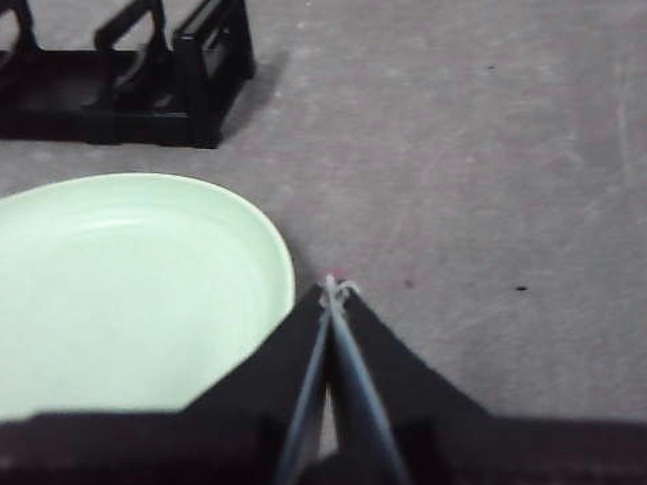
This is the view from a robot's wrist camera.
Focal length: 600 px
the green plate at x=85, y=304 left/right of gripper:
left
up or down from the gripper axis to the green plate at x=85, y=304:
down
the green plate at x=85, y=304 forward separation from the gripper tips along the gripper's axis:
137 millimeters
